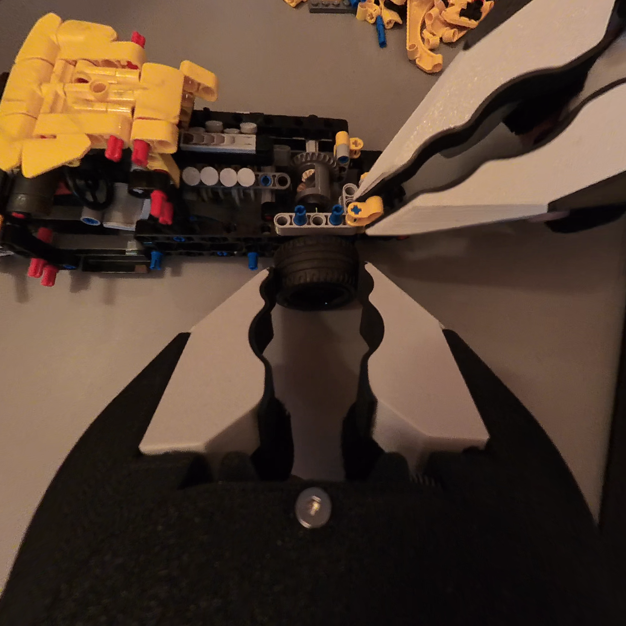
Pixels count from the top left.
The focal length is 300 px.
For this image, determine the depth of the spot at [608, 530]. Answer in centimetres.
About 15.3 cm from the camera.
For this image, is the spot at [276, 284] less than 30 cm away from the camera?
yes
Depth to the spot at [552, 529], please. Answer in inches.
2.0 in.
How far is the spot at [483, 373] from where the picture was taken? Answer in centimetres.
7.9 cm, roughly.
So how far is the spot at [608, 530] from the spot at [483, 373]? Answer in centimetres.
It's about 15.5 cm.
